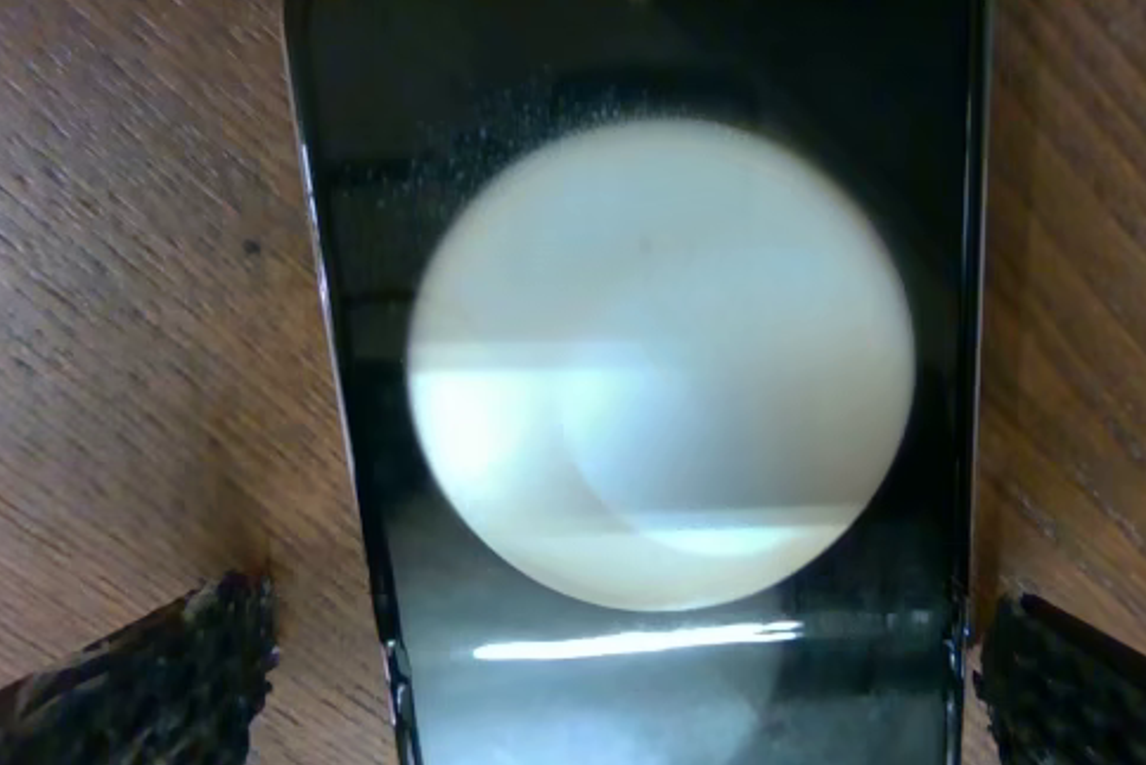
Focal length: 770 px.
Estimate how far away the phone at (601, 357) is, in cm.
9.9
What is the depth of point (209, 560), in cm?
10.8
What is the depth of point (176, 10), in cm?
9.4
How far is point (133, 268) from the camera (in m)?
0.100
